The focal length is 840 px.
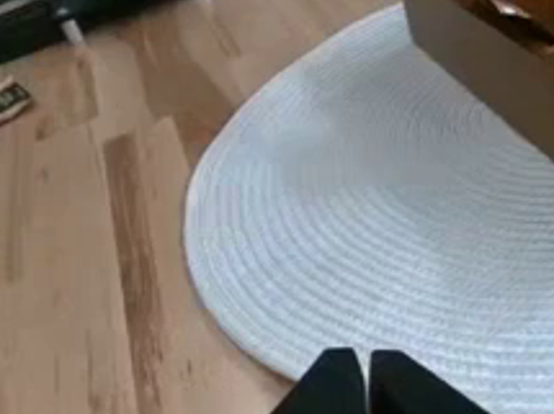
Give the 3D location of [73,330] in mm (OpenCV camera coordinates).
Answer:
(-85, 52, 355)

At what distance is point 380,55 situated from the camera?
0.477 m

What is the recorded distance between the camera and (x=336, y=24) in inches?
21.06

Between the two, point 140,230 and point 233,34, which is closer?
point 140,230

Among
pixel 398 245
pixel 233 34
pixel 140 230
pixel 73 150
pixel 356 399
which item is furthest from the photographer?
pixel 233 34

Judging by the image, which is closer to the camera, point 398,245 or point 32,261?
point 398,245

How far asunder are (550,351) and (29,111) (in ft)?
1.373

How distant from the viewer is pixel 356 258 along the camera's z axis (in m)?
0.333

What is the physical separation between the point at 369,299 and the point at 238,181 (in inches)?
4.87

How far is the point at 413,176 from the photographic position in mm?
367

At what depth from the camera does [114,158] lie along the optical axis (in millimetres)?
476

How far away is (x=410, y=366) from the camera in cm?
10.0

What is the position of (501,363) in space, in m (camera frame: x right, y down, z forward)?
(0.071, 0.050, 0.266)

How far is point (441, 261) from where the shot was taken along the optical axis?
0.315m

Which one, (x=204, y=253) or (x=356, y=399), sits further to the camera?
(x=204, y=253)

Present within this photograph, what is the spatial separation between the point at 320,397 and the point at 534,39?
0.946 feet

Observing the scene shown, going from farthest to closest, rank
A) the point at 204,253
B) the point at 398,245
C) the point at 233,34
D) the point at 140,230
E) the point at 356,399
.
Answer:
the point at 233,34 → the point at 140,230 → the point at 204,253 → the point at 398,245 → the point at 356,399

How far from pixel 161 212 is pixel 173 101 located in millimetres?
122

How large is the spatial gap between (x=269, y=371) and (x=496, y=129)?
0.520ft

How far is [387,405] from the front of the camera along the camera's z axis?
0.089 meters

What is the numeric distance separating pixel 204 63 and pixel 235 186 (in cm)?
16.7

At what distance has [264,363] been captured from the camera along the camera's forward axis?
0.983 ft

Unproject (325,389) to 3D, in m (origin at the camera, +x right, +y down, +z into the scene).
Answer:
(0.005, 0.020, 0.091)
